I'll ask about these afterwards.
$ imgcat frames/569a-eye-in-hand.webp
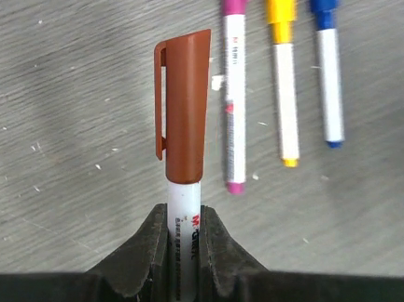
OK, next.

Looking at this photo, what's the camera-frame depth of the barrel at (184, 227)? 106 millimetres
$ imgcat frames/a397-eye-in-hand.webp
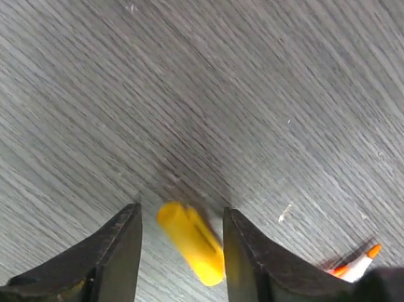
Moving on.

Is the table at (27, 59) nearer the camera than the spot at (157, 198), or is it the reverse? the table at (27, 59)
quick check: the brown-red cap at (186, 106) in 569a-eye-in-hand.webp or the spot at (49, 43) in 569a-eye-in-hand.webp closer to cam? the brown-red cap at (186, 106) in 569a-eye-in-hand.webp
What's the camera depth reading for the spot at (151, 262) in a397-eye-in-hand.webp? 158 millimetres
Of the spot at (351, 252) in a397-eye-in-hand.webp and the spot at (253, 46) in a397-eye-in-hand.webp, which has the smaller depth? the spot at (253, 46) in a397-eye-in-hand.webp
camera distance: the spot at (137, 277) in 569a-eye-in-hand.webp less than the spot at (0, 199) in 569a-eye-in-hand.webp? yes
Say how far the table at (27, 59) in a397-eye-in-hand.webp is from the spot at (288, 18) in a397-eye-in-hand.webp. 91 millimetres
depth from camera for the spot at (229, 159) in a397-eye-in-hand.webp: 145 millimetres
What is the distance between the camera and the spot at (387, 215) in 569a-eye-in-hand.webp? 264 millimetres
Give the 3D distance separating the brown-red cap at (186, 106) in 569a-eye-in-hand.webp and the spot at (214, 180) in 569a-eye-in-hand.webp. 128 millimetres
